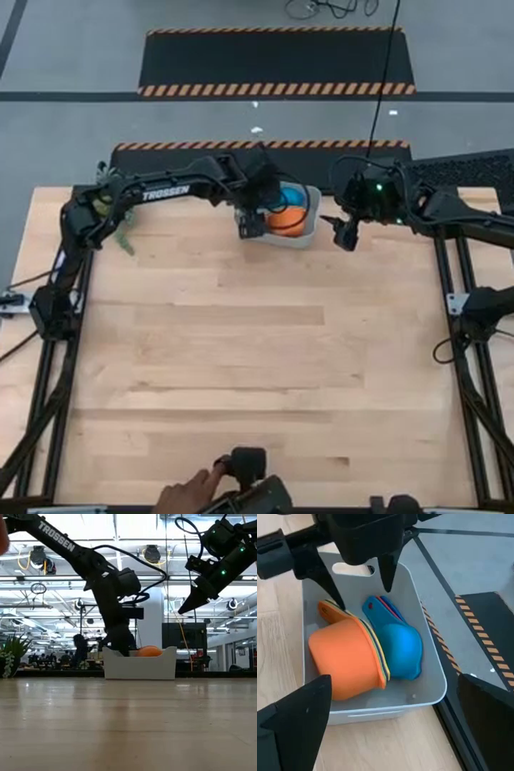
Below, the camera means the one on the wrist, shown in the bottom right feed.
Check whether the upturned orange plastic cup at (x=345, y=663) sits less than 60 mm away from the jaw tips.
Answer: no
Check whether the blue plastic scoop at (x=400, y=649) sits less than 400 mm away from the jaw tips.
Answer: yes
